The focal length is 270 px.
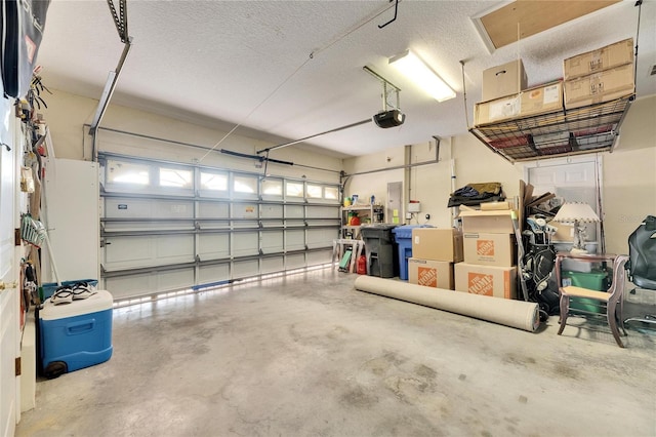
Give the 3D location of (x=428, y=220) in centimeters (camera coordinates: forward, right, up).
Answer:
(613, 233, -4)

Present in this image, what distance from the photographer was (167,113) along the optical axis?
14.5 feet

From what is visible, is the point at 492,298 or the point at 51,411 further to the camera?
the point at 492,298

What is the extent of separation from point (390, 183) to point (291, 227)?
272cm

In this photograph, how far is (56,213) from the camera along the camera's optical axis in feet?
9.79

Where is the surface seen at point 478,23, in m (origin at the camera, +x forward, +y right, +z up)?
(2.45, 1.38, 1.80)

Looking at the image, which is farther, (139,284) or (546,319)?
(139,284)

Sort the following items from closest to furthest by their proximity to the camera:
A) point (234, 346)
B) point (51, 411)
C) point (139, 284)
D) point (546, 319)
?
point (51, 411) < point (234, 346) < point (546, 319) < point (139, 284)

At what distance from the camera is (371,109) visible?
435cm

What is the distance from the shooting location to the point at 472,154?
5543 mm

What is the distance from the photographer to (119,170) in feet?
13.5

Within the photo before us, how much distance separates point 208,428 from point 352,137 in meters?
5.38

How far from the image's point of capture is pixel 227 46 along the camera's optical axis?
2758mm

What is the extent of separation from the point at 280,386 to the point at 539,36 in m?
3.92

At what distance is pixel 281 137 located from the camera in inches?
231

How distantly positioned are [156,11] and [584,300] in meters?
5.27

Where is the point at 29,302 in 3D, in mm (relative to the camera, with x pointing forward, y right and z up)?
(2240, -2522, -705)

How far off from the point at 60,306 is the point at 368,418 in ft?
8.38

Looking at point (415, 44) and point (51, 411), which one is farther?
point (415, 44)

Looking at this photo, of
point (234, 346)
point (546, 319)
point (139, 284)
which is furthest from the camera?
point (139, 284)

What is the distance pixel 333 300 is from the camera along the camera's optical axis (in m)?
4.09

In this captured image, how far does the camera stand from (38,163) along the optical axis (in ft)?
8.76

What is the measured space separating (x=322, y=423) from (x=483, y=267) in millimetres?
2972
